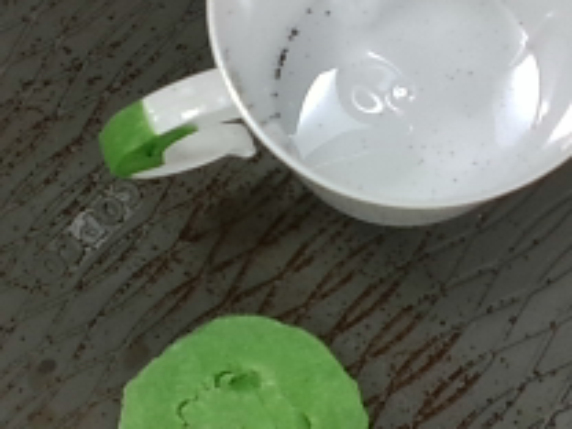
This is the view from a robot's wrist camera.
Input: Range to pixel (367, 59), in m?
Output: Its depth is about 0.212 m.
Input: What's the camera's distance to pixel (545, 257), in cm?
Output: It's roughly 21.5 cm from the lens.
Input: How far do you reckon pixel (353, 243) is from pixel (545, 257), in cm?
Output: It comes to 4.8 cm.
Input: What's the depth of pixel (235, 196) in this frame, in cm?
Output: Somewhere near 22.4 cm.
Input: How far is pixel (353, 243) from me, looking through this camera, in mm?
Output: About 220 mm from the camera.
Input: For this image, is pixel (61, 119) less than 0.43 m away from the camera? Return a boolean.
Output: True
